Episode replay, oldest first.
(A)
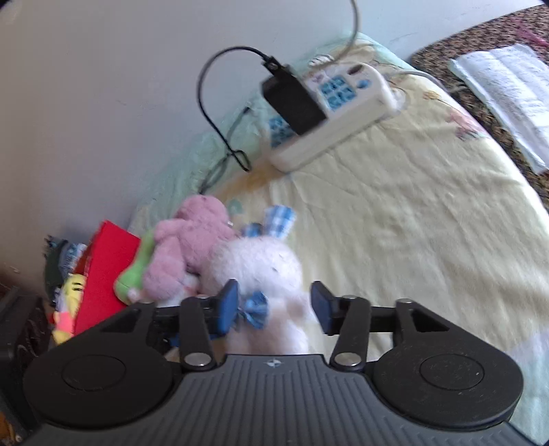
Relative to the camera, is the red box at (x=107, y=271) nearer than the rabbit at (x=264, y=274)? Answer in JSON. {"estimate": false}
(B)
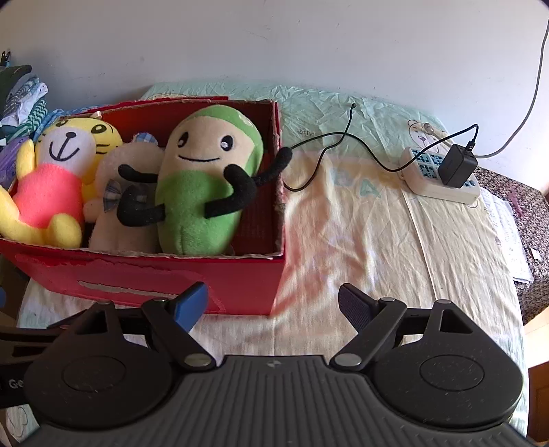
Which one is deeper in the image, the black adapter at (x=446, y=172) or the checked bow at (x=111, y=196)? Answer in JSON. {"estimate": "black adapter"}
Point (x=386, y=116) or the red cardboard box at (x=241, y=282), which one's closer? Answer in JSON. {"estimate": "red cardboard box at (x=241, y=282)"}
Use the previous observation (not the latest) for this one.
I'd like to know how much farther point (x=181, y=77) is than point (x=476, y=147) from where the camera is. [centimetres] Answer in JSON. {"estimate_cm": 32.4}
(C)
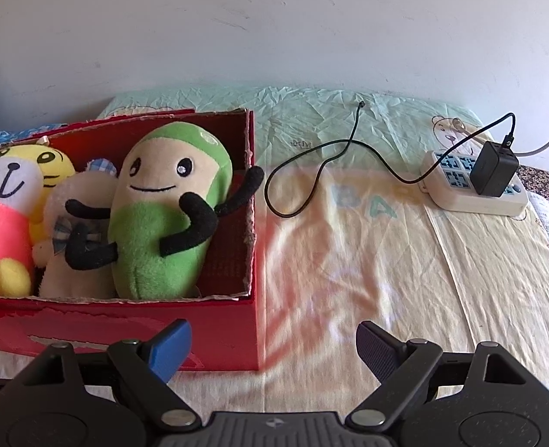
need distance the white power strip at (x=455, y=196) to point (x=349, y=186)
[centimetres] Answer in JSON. {"estimate_cm": 14.2}
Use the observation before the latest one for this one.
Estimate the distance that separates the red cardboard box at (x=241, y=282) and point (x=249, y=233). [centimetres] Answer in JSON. {"estimate_cm": 4.8}
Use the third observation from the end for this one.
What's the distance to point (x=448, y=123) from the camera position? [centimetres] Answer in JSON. {"estimate_cm": 18.7}
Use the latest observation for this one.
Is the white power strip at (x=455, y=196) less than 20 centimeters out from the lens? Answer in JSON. {"estimate": false}
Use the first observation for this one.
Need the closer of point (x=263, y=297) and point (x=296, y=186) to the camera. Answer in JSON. {"estimate": "point (x=263, y=297)"}
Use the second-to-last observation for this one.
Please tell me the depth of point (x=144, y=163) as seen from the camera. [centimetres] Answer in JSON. {"estimate_cm": 18.9}
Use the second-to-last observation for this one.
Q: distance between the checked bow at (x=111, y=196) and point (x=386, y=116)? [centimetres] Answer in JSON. {"estimate_cm": 57.7}
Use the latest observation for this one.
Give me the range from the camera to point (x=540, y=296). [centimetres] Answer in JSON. {"estimate_cm": 30.3}
